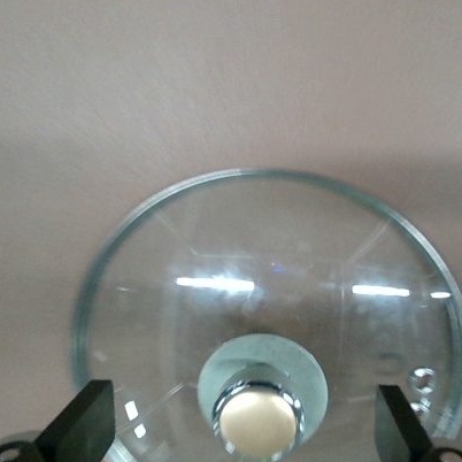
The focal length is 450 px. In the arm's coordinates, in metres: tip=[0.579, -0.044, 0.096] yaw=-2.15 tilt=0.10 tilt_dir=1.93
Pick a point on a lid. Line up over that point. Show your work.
Lid: at (271, 248)
Going straight down, the gripper lands at: (261, 338)
Offset right in the picture ≈ 0.004 m
Offset up in the picture ≈ 0.041 m
Picture right, in the arm's axes = (cos(yaw), sin(yaw)) = (cos(-2.15), sin(-2.15)) = (-0.547, -0.837)
Picture up, in the arm's axes = (-sin(yaw), cos(yaw)) = (0.837, -0.547)
Move = offset right × picture right + offset up × picture up = 0.004 × (-0.547, -0.837) + 0.041 × (0.837, -0.547) = (0.032, -0.026) m
Goal = tip + move = (0.579, -0.044) + (0.032, -0.026) = (0.611, -0.070) m
Length of the move = √(0.032² + (-0.026)²) = 0.041 m
Already lined up (within 0.02 m)? 0.041 ≥ 0.02, so no
